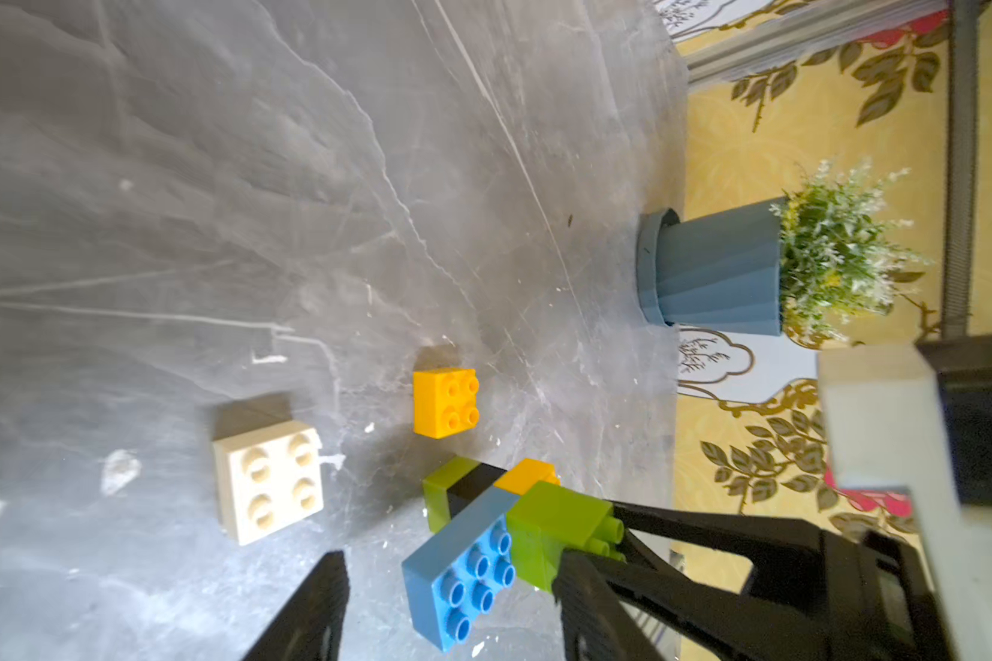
Give me the range from the camera to the lime green brick at (461, 465). Answer: Around 23.7 cm
teleop here, will the yellow lego brick at (445, 391) fit between the pads at 1.6 cm open? Answer: Nope
